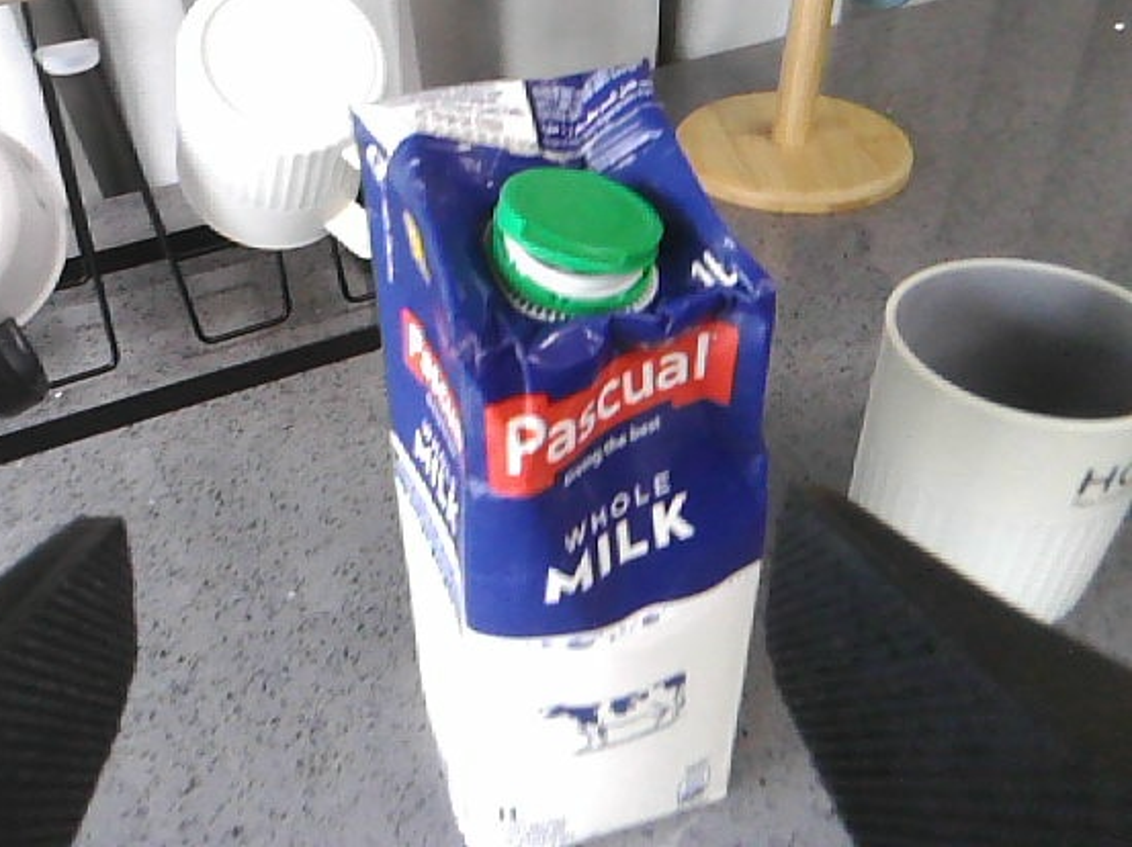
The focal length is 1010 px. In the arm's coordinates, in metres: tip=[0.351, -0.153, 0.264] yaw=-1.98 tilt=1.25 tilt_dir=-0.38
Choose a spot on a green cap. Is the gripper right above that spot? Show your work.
Green cap: pixel (574, 238)
Where the gripper would land: below the picture
Error right in the picture ≈ 0.017 m
Error up in the picture ≈ 0.073 m
Picture right, in the arm's axes = (cos(yaw), sin(yaw)) = (cos(-1.98), sin(-1.98)) = (-0.398, -0.917)
Picture up, in the arm's axes = (-sin(yaw), cos(yaw)) = (0.917, -0.398)
Move = error right × picture right + error up × picture up = 0.017 × (-0.398, -0.917) + 0.073 × (0.917, -0.398) = (0.060, -0.045) m
New position = tip + move = (0.351, -0.153) + (0.060, -0.045) = (0.411, -0.198) m
Length of the move = √(0.060² + (-0.045)²) = 0.075 m
Lined up (within 0.02 m)? 0.075 ≥ 0.02, so no
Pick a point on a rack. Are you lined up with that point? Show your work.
Rack: pixel (164, 320)
Where the gripper would land: below the picture
Error right in the picture ≈ -0.158 m
Error up in the picture ≈ 0.309 m
Picture right, in the arm's axes = (cos(yaw), sin(yaw)) = (cos(-1.98), sin(-1.98)) = (-0.398, -0.917)
Picture up, in the arm's axes = (-sin(yaw), cos(yaw)) = (0.917, -0.398)
Move = error right × picture right + error up × picture up = -0.158 × (-0.398, -0.917) + 0.309 × (0.917, -0.398) = (0.346, 0.022) m
New position = tip + move = (0.351, -0.153) + (0.346, 0.022) = (0.697, -0.131) m
Length of the move = √(0.346² + 0.022²) = 0.347 m
Lined up (within 0.02 m)? 0.347 ≥ 0.02, so no
